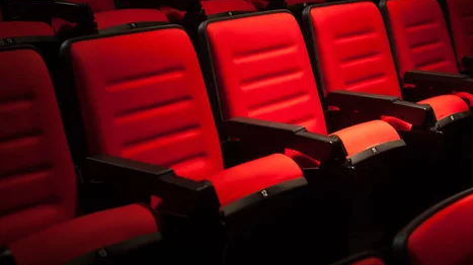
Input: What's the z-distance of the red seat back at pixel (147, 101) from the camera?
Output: 285.6 cm from the camera.
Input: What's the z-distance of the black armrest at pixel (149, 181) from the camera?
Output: 249.6 cm from the camera.
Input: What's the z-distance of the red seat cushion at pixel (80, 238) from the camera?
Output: 223.1 cm from the camera.
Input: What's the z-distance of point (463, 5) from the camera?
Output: 441.5 cm from the camera.
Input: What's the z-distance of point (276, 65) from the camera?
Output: 325.4 cm from the camera.
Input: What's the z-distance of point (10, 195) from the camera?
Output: 250.8 cm from the camera.
